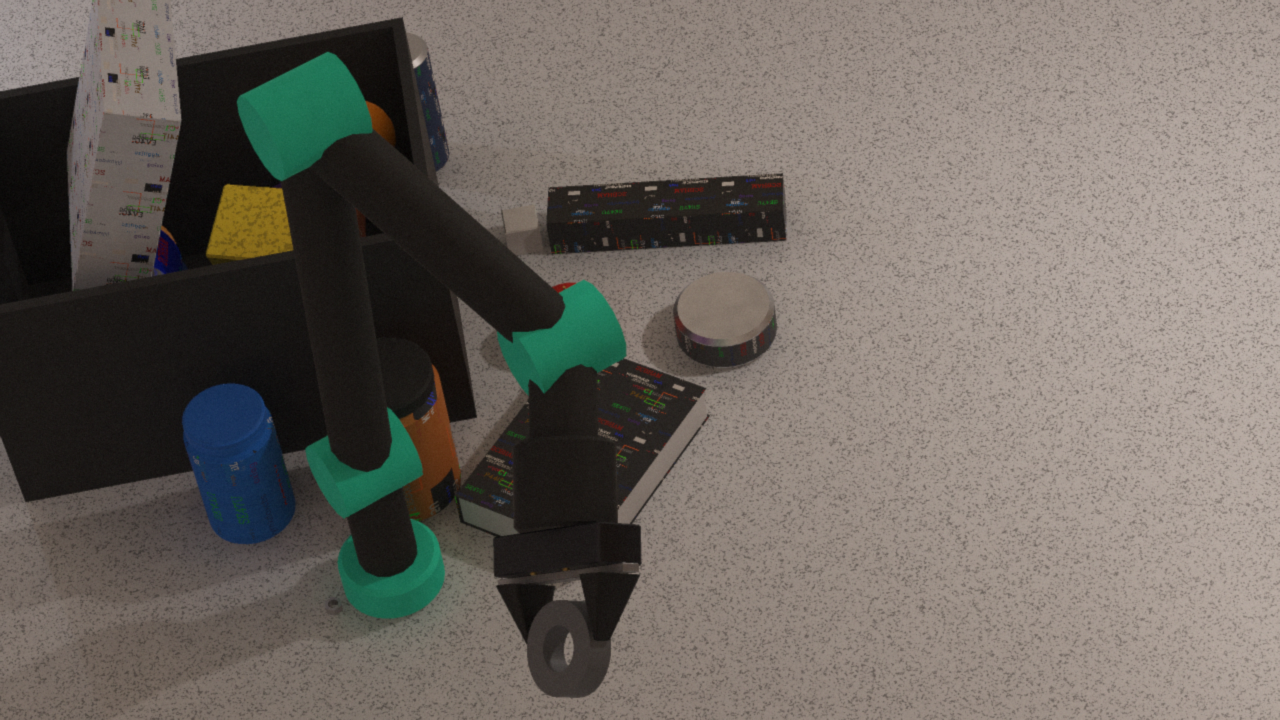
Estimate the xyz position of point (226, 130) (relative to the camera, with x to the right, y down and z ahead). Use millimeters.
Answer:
(-351, -195, 2820)

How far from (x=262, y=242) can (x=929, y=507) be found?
1.887ft

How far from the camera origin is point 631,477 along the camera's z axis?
2.649 metres

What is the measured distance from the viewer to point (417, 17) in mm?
3105

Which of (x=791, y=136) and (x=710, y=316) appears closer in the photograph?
(x=710, y=316)

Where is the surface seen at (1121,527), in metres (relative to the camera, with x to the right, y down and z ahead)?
(0.378, 0.131, 2.605)

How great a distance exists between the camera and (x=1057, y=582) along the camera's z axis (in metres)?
2.575

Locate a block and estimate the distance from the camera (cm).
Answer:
(522,229), 285.8 cm

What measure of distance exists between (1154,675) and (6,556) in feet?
3.055

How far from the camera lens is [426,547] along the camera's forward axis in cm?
262.2

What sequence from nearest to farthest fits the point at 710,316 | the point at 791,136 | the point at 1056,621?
the point at 1056,621, the point at 710,316, the point at 791,136

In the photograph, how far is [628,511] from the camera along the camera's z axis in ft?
8.697

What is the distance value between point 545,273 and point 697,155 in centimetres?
18.7

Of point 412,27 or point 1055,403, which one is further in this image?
point 412,27

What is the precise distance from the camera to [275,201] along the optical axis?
268.4 cm

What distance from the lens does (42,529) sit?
272.5 centimetres

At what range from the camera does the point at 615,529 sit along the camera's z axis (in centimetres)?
223.2

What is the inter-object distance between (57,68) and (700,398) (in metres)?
0.782
